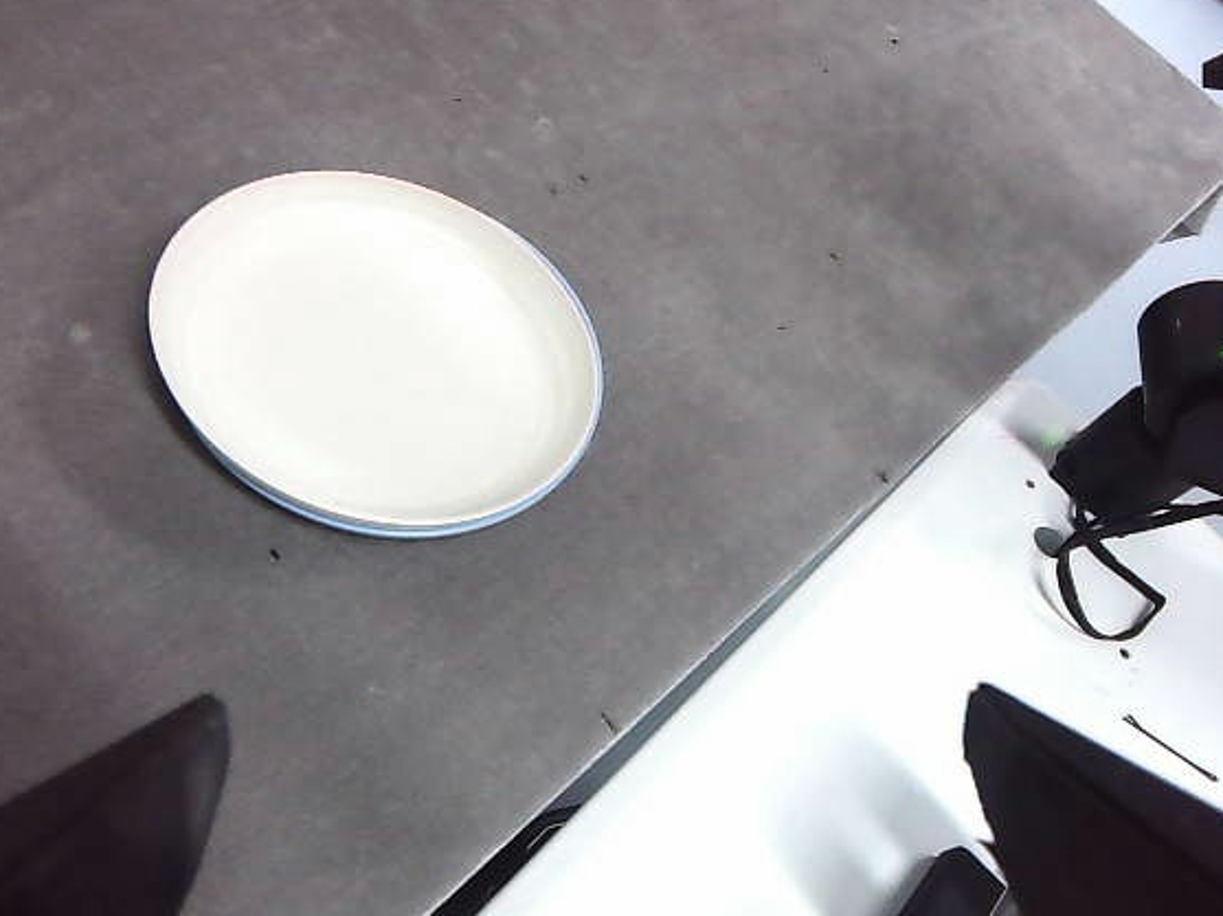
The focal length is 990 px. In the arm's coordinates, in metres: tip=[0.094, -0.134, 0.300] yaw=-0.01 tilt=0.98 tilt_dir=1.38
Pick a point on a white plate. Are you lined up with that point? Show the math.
White plate: at (411, 526)
Going straight down, the gripper lands: below the image
Error right in the image ≈ -0.015 m
Error up in the image ≈ 0.182 m
Image right, in the arm's axes = (cos(yaw), sin(yaw)) = (cos(-0.01), sin(-0.01)) = (1.000, -0.010)
Image up, in the arm's axes = (-sin(yaw), cos(yaw)) = (0.010, 1.000)
Move = error right × image right + error up × image up = -0.015 × (1.000, -0.010) + 0.182 × (0.010, 1.000) = (-0.013, 0.182) m
Target = tip + move = (0.094, -0.134) + (-0.013, 0.182) = (0.081, 0.048) m
Length of the move = √((-0.013)² + 0.182²) = 0.182 m
Lined up (within 0.02 m)? 0.182 ≥ 0.02, so no
